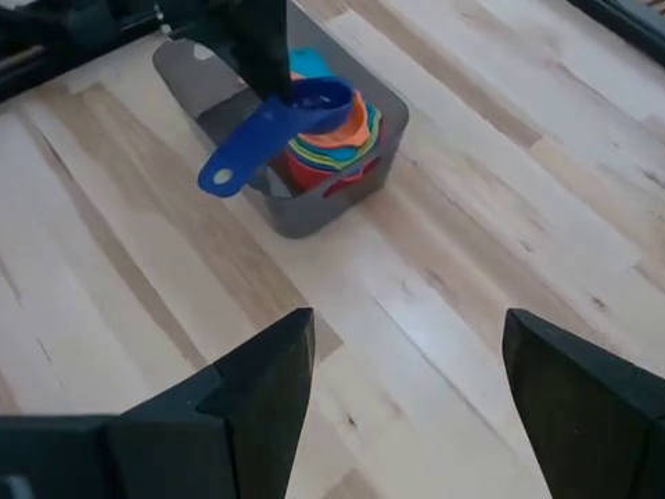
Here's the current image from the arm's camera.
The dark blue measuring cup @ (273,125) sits 11 in from the camera.
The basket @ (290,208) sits 14 in from the camera.
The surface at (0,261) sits 16 in from the camera.
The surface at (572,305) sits 15 in from the camera.
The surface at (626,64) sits 19 in from the camera.
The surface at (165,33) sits 20 in from the camera.
